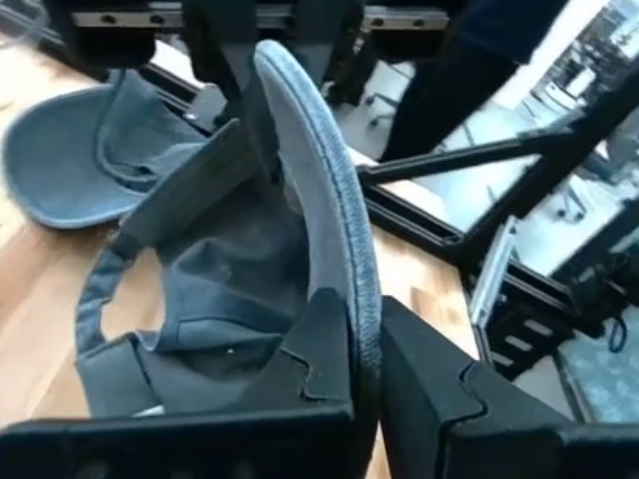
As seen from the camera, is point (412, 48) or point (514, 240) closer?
point (412, 48)

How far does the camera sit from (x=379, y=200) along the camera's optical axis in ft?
2.391

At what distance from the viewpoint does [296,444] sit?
35 mm

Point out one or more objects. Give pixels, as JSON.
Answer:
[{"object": "crown", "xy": [206, 275]}]

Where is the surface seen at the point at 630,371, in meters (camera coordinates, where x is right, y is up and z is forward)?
(1.420, -0.605, 2.235)

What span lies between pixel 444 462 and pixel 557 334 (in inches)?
31.55

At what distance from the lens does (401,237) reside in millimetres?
709

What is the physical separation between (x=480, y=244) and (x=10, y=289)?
0.570 m

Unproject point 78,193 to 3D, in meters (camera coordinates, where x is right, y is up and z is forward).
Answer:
(-0.210, 0.040, 0.441)

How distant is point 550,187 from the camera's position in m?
0.641

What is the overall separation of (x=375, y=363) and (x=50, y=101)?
462 millimetres

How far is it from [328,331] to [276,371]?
1.6 centimetres

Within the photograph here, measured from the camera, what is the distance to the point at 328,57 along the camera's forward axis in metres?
0.223

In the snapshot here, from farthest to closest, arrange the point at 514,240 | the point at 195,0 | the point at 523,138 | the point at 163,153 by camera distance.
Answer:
the point at 514,240, the point at 523,138, the point at 163,153, the point at 195,0

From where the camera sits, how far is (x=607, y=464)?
0.036m

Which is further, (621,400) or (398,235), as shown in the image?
(621,400)

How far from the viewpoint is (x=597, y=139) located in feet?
1.941

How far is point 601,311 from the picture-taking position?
0.750m
